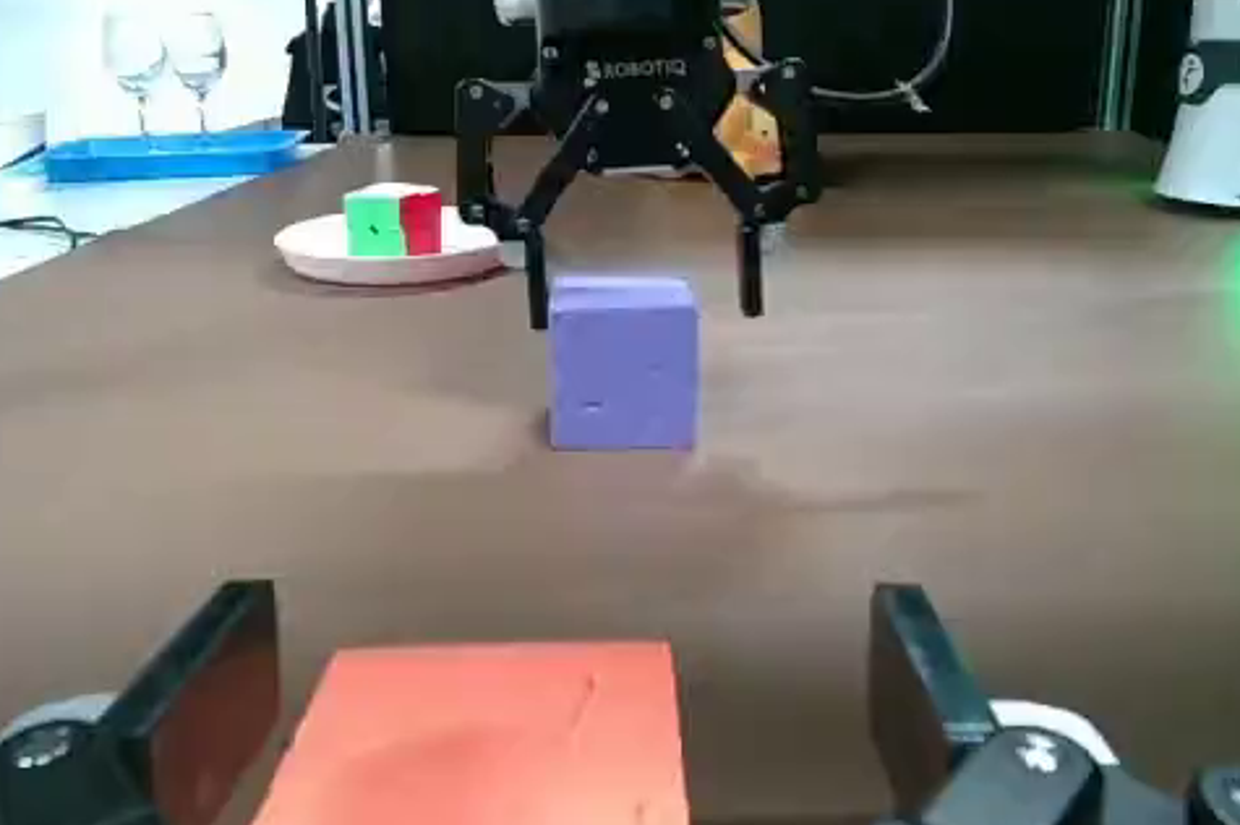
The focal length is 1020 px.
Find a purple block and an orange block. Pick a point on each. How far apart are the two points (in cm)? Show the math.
Purple block: pixel (625, 366), depth ~ 41.0 cm
Orange block: pixel (476, 755), depth ~ 15.7 cm
Difference in the image plane ~ 4.3 cm
Depth difference = 41.0 - 15.7 = 25.3 cm
Straight-line distance = sqrt(difference in the image plane**2 + depth difference**2) = sqrt(4.3**2 + 25.3**2) = 25.7 cm
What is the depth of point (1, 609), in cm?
30.6
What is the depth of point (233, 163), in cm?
126.4
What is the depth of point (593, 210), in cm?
93.6
